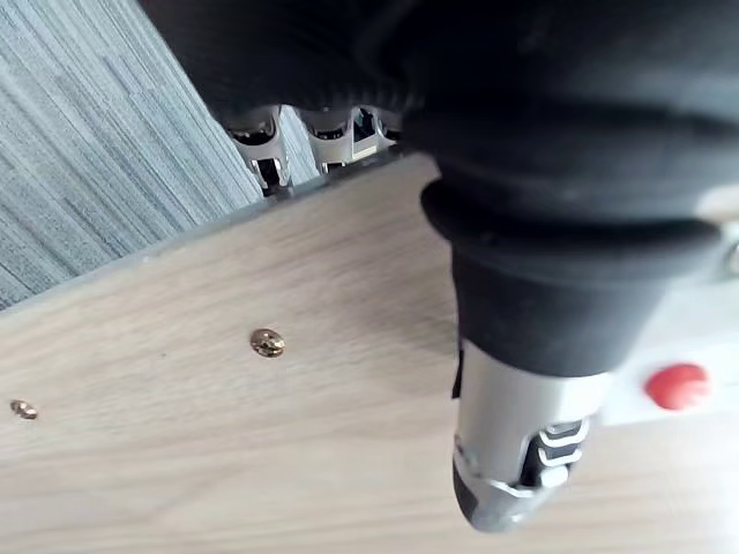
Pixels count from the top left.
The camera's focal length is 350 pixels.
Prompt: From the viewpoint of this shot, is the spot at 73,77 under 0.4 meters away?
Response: nope

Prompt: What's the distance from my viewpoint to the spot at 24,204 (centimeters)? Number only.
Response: 66.9

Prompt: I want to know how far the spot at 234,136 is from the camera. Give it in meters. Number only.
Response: 0.132

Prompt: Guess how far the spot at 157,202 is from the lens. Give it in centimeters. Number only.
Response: 96.9

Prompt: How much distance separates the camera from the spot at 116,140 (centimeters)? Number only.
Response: 89.9

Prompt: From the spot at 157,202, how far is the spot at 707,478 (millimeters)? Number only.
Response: 1157

